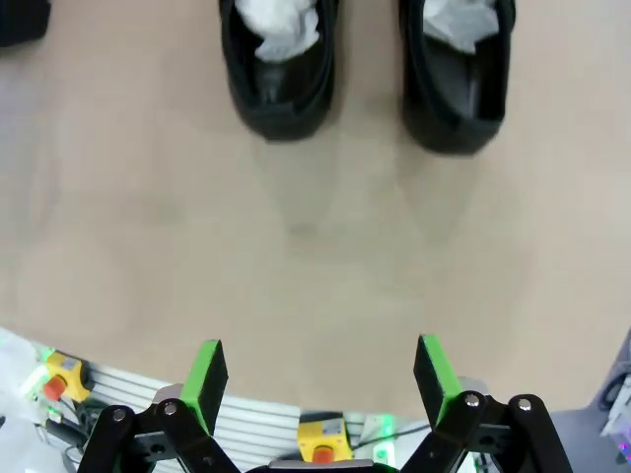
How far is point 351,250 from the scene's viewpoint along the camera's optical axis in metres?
0.311

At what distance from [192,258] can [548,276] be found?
35.0 centimetres

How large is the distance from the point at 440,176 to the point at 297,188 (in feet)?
0.398

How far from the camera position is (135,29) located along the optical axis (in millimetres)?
259

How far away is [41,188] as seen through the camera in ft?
1.023

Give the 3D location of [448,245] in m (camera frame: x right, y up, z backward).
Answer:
(0.118, -0.001, -0.303)

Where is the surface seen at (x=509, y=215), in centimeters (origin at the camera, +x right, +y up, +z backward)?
(17.5, 2.6, -29.1)

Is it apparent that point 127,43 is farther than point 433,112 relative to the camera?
Yes

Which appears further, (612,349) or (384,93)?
(612,349)

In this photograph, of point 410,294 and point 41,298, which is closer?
point 410,294

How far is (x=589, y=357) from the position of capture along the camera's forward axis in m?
0.332

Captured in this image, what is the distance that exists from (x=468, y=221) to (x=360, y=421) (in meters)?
0.390

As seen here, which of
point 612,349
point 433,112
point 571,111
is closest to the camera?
point 433,112

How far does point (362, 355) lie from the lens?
34.4cm

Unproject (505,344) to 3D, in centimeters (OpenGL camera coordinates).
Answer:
(20.0, -10.5, -33.1)

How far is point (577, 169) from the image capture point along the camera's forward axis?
271mm

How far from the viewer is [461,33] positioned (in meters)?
0.204

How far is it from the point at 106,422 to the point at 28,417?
74.1 centimetres

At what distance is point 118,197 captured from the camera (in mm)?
310

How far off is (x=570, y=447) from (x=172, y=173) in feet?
8.019

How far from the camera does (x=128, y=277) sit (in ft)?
1.100

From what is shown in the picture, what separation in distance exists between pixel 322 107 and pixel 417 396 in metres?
0.309

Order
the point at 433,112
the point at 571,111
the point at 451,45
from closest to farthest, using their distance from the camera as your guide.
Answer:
the point at 433,112
the point at 451,45
the point at 571,111
